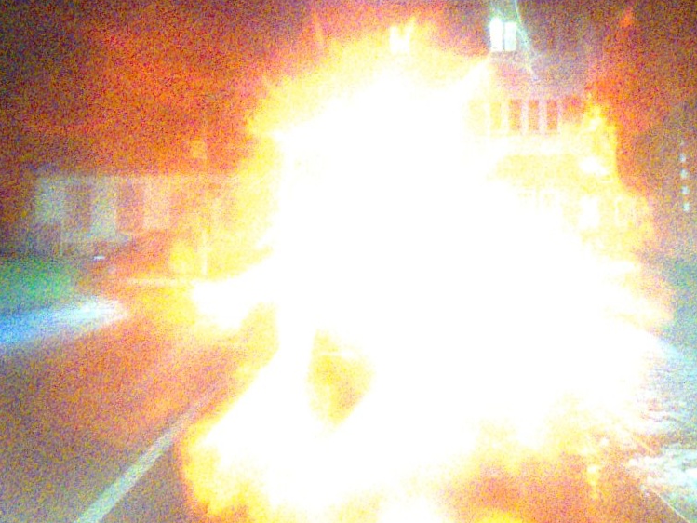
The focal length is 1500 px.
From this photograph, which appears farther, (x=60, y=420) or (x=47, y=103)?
(x=47, y=103)

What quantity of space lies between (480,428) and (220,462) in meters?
1.85

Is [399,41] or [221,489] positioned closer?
[221,489]

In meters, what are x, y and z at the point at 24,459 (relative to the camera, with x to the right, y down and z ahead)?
(-2.19, 1.27, 10.29)

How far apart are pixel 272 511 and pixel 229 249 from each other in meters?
49.0

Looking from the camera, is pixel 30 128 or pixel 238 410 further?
pixel 30 128

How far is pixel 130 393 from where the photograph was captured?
14443 millimetres

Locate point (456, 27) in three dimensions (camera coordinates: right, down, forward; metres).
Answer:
(4.42, -9.10, 61.03)

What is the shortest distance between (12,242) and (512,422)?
21.8 meters

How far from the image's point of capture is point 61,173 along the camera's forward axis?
207 ft

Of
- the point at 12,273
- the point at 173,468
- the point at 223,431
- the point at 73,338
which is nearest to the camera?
the point at 173,468

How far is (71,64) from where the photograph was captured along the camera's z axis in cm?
8026

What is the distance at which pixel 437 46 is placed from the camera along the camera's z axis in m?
61.2

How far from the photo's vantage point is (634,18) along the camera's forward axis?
2452 centimetres

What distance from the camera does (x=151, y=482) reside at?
9.37 meters

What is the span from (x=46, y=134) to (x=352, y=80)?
2315cm

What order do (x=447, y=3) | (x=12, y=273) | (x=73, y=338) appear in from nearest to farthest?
(x=73, y=338) < (x=12, y=273) < (x=447, y=3)

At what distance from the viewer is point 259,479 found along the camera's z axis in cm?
949

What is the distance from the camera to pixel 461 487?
10485 mm

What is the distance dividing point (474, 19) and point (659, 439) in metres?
51.8

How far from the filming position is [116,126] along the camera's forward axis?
79.7 metres

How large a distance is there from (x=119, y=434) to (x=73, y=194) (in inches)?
2088

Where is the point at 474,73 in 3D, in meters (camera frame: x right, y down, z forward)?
(5.10, -7.32, 60.86)
